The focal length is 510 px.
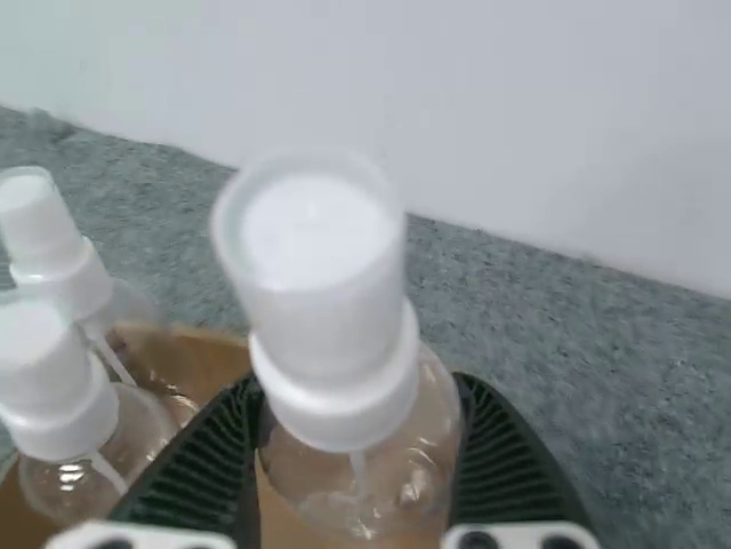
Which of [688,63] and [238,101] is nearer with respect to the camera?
[688,63]

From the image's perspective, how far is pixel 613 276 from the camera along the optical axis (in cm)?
34.8

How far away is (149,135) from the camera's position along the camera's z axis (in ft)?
1.501

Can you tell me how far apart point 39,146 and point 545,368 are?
1.480 ft

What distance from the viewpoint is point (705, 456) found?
0.269 m

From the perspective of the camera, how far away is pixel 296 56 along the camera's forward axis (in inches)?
14.24

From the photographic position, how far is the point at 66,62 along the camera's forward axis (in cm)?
43.1

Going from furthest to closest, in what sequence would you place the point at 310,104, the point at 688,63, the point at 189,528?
the point at 310,104 > the point at 688,63 > the point at 189,528

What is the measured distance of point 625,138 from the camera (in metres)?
0.323

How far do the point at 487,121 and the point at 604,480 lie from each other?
22.8 centimetres

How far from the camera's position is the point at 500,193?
0.381 m

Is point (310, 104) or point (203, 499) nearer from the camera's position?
point (203, 499)

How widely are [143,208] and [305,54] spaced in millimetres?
171

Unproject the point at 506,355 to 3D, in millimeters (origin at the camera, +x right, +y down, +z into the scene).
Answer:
(78, 47, 307)

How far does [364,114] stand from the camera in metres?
0.376

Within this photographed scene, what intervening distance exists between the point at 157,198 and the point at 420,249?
8.42 inches

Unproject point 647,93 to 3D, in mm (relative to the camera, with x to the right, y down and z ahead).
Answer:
(158, -106, 300)

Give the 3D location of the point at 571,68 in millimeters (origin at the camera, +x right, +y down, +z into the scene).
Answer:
(116, -122, 304)

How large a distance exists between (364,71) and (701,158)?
220 mm

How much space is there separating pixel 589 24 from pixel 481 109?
0.080 metres

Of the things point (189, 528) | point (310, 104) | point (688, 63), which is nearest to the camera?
point (189, 528)

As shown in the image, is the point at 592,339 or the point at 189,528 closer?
the point at 189,528

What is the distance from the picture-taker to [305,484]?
0.337 ft
